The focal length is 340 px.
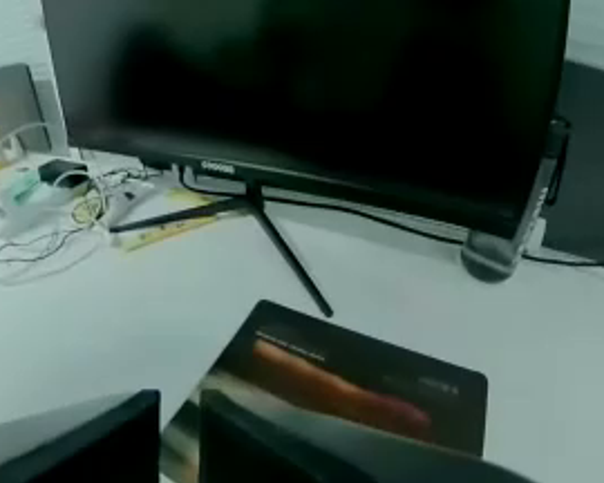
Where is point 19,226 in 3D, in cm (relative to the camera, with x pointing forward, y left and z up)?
(40.3, 43.6, 2.3)

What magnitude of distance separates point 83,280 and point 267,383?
257 mm

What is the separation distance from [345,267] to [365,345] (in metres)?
0.116

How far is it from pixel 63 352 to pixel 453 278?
0.451 metres

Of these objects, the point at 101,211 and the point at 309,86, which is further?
the point at 101,211

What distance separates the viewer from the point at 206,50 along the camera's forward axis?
31.0 cm

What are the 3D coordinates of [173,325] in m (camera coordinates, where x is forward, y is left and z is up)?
(0.321, 0.127, -0.088)

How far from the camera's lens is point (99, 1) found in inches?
12.12

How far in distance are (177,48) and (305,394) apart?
36.6 centimetres

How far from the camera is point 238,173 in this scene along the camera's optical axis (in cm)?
37.7

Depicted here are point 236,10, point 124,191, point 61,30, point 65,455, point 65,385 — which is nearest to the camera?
point 65,455

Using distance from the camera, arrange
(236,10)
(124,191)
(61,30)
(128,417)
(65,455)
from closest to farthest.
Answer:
(65,455) < (128,417) < (236,10) < (61,30) < (124,191)

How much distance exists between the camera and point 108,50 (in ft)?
1.123

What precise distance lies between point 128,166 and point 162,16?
376mm

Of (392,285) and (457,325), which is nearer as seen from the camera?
(457,325)

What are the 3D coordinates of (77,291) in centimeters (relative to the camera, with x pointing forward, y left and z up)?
(33.7, 26.1, -6.3)

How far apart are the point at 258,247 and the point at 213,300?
4.27 inches

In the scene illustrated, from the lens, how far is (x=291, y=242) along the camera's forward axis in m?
0.456

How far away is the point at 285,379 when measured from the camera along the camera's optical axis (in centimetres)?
29.0

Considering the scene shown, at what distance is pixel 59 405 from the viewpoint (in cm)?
22.7

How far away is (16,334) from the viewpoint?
27.2 cm

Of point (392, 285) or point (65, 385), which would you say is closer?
point (65, 385)

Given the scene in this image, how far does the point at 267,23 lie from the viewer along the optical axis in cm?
28.1
